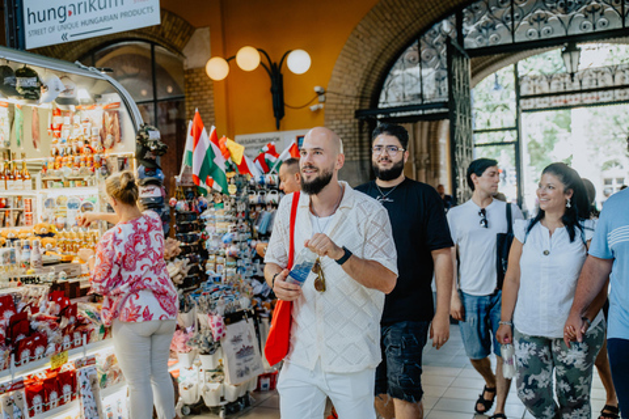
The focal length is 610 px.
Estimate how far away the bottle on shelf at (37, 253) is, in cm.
466.8
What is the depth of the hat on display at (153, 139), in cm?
508.2
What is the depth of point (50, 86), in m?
4.746
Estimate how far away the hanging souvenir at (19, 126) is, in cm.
530.1
